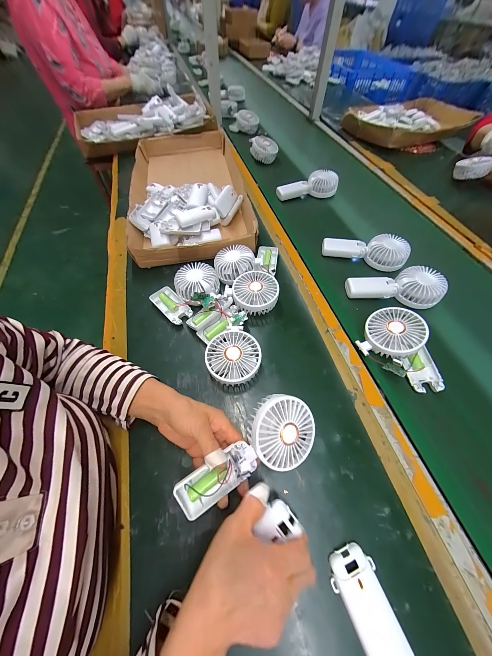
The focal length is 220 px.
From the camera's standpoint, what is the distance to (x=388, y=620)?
0.739 ft

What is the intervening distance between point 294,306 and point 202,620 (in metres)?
0.405

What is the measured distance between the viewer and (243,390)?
35.7 cm

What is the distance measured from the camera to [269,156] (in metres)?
0.762

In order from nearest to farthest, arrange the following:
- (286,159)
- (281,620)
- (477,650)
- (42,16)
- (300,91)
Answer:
(281,620)
(477,650)
(286,159)
(42,16)
(300,91)

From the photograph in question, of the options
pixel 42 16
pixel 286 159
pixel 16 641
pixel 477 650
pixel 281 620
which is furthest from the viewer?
pixel 42 16

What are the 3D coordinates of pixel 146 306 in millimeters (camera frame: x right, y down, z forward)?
(-201, -43, 446)

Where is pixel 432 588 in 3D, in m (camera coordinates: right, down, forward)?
(0.204, 0.285, 0.243)

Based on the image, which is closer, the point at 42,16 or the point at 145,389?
the point at 145,389

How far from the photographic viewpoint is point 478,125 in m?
0.873

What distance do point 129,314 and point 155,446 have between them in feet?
0.840

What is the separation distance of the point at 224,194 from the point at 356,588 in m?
0.744

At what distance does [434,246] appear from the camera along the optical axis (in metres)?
0.600

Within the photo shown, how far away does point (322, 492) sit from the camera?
28.9cm

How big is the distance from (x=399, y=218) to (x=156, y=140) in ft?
2.748

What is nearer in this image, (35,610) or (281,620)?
(35,610)

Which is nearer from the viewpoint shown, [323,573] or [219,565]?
[219,565]

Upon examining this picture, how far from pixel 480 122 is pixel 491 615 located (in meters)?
1.443

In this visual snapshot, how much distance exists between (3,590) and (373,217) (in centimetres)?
97.9

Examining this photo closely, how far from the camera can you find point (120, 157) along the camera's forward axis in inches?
32.67

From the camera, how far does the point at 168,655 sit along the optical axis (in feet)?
0.548

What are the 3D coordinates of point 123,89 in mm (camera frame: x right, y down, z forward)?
(-612, -1188, 1107)

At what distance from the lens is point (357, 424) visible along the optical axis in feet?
1.079
